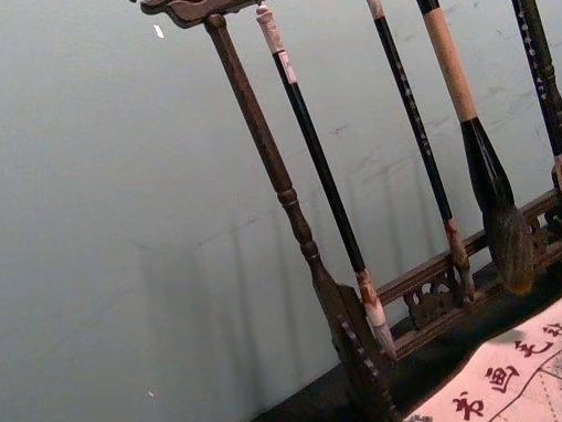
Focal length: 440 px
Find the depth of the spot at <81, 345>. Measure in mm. 350 mm
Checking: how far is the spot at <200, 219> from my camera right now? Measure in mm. 378 mm
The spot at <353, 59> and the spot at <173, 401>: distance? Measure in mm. 352 mm
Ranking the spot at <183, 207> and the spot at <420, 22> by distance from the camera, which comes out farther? The spot at <420, 22>
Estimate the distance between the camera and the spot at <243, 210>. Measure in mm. 391 mm
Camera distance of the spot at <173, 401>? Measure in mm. 375 mm
